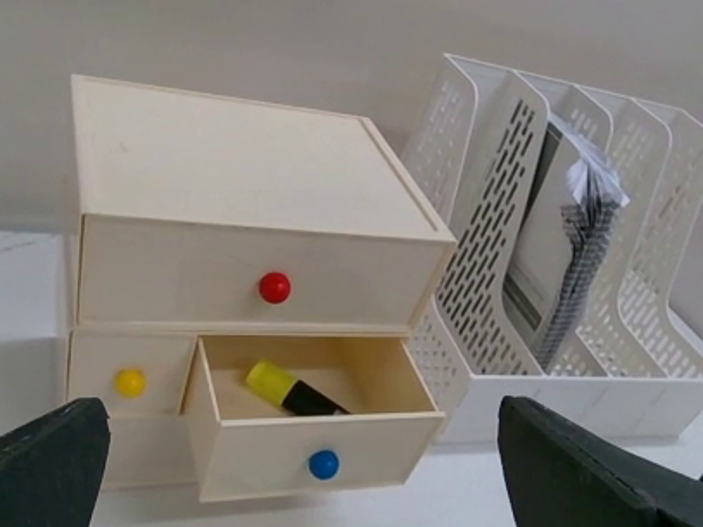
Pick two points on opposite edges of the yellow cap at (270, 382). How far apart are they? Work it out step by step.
True span ≈ 3.0 cm
Edges: (253, 370), (287, 393)
Span in the image = √((287 − 253)² + (393 − 370)²) = 41 px
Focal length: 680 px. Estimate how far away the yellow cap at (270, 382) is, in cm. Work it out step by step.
Depth = focal length × true span / span in the image = 680 × 3.0 / 41 = 49.8 cm
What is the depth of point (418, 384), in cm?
45.9
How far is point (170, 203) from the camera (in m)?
0.372
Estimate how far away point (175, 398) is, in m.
0.453
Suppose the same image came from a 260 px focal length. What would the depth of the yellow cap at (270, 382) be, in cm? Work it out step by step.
Depth = focal length × true span / span in the image = 260 × 3.0 / 41 = 19.0 cm
